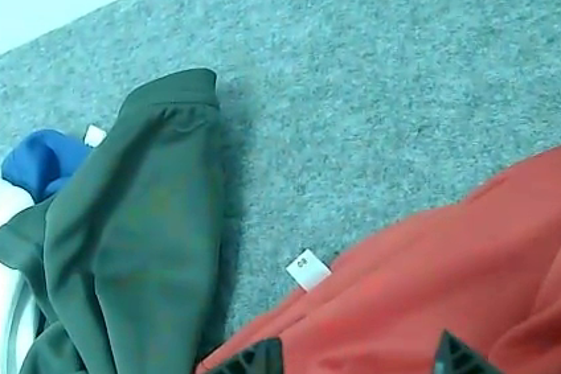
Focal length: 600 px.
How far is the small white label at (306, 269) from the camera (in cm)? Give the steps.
True size ~ 1.8 cm
Opposite edges: (295, 258), (320, 282)
Apparent size = sqrt((320 - 295)**2 + (282 - 258)**2) = 35 px
Depth = focal length * true size / apparent size = 600 * 1.8 / 35 = 30.9 cm
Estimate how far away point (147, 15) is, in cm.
45.1
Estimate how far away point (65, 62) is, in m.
0.463
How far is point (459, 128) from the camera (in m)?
0.310
